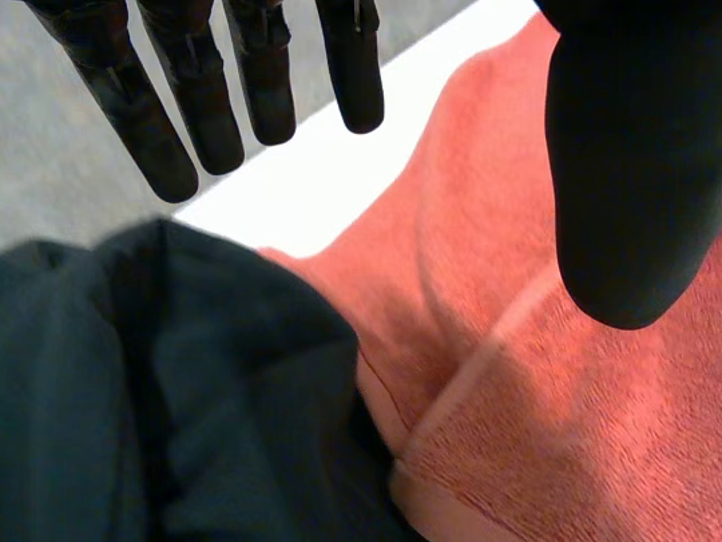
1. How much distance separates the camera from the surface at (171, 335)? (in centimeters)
19.3 cm.
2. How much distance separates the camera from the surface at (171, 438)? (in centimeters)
16.4 cm.
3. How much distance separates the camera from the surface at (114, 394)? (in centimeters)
15.2 cm.
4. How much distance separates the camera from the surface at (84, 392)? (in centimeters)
14.7 cm.
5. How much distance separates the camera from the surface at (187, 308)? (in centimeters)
20.1 cm.
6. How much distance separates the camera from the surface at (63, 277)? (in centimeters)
17.2 cm.
